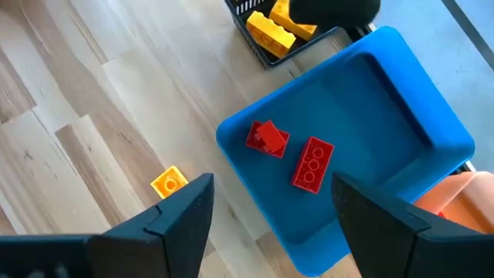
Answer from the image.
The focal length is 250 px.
* **left or right from the jaws to the blue bin seen at (432, 132):** right
* **jaw tips to the blue bin seen at (432, 132) forward along the tool axis:** 22.6 centimeters
